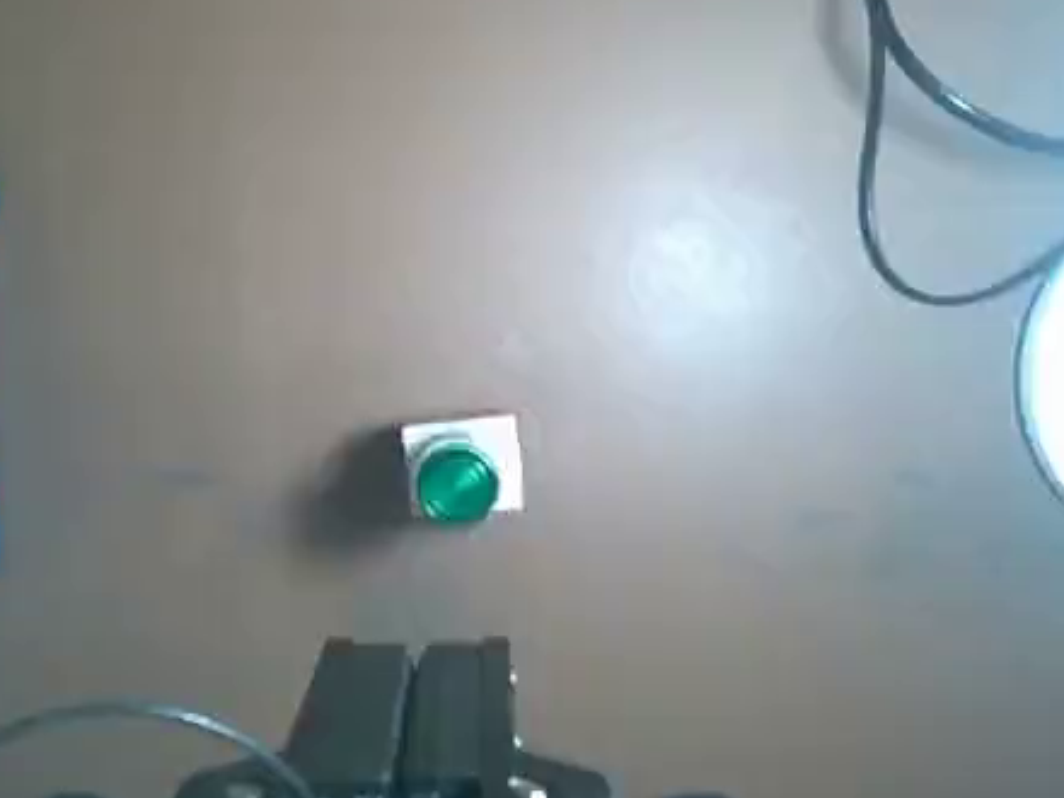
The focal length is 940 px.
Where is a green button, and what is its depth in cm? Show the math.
Pixel: (455, 480)
Edges: (417, 482), (499, 482)
Size in pixels = 499 − 417 = 82 px
Actual size ≈ 2.3 cm
Distance = focal length × actual size / size in pixels = 940 × 2.3 / 82 = 26.4 cm
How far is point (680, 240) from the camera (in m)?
0.336
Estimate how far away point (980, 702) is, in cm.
35.1
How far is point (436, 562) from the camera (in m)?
0.351
